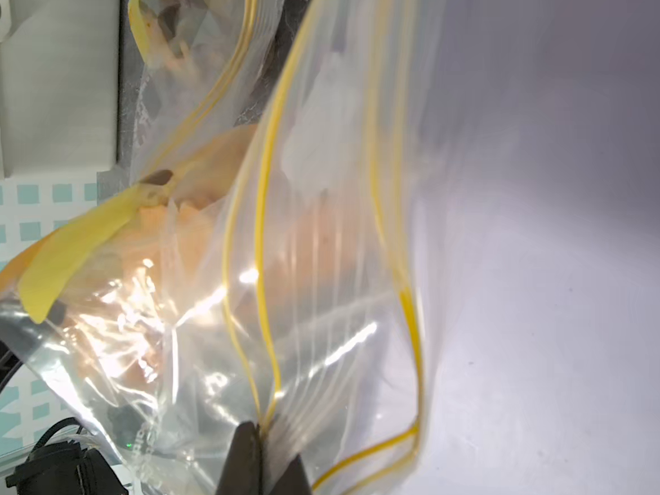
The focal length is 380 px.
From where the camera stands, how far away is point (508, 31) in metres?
0.140

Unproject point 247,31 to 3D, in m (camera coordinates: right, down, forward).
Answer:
(-0.036, -0.085, 0.153)

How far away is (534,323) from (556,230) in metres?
0.031

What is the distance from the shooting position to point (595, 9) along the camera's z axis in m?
0.126

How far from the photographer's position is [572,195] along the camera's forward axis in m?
0.136

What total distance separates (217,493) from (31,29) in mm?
439

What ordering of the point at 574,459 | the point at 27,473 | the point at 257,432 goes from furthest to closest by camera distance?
the point at 27,473
the point at 574,459
the point at 257,432

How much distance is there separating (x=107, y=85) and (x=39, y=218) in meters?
0.299

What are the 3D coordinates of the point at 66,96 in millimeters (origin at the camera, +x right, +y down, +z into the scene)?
(-290, -156, 364)

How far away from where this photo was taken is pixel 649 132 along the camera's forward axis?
0.402 feet

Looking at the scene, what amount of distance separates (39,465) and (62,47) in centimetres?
43.3

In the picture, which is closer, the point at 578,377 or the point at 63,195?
the point at 578,377

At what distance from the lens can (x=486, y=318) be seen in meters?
0.158

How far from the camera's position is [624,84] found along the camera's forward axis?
0.124 meters

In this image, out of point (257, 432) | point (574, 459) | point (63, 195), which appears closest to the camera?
point (257, 432)

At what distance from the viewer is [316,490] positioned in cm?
15.3

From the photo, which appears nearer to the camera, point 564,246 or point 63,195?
point 564,246

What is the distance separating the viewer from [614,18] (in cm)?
12.4

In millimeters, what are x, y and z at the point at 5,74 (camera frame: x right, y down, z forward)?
(-318, -159, 312)

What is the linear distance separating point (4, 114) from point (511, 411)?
0.466 meters

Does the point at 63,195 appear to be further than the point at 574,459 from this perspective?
Yes

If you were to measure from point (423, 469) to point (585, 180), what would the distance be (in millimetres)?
130

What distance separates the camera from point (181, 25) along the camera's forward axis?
7.18 inches
